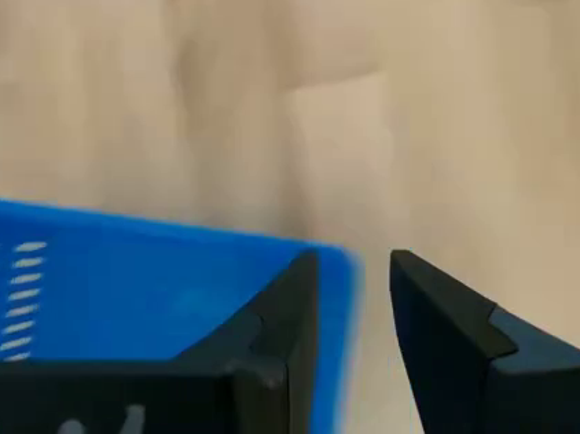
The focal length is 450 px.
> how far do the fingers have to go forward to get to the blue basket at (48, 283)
Approximately 7.9cm
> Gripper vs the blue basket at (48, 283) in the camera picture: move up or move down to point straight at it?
Down
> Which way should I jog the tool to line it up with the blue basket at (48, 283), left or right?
Left
